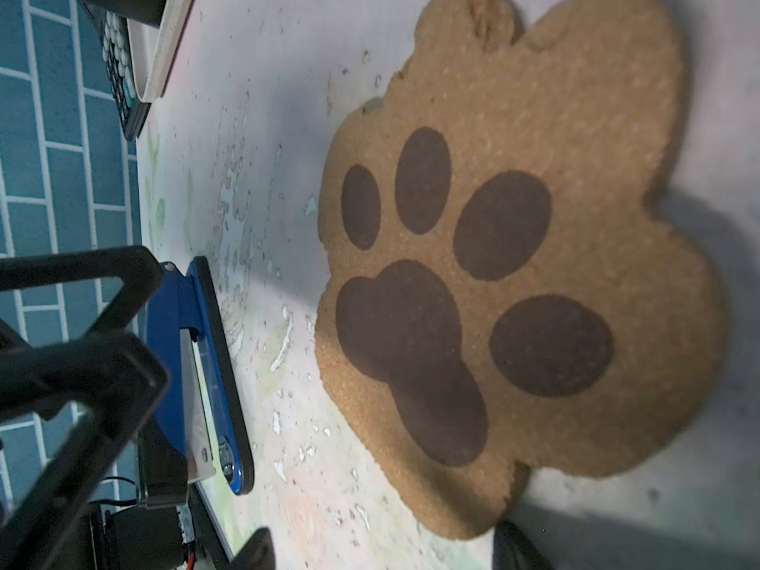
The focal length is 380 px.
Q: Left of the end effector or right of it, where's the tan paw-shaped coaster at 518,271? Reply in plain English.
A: To bring the tool in line with the tan paw-shaped coaster at 518,271, nudge it right.
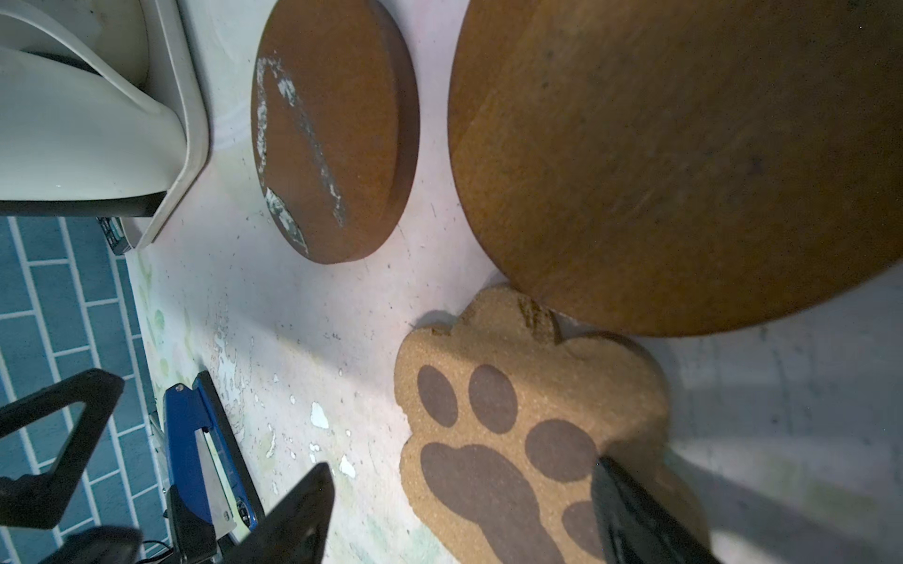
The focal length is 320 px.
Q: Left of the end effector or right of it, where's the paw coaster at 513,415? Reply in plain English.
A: To bring the tool in line with the paw coaster at 513,415, nudge it right.
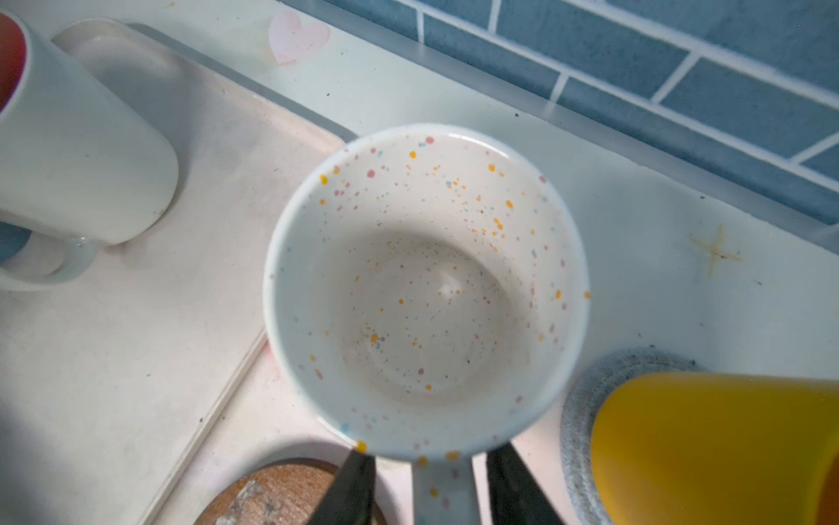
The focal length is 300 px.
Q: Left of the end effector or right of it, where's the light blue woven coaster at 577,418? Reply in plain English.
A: To bring the tool in line with the light blue woven coaster at 577,418, nudge it right.
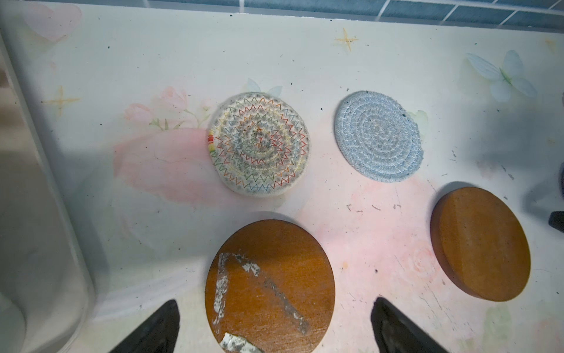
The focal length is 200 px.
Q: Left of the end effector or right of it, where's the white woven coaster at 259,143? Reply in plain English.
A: To bring the tool in line with the white woven coaster at 259,143, nudge it left.
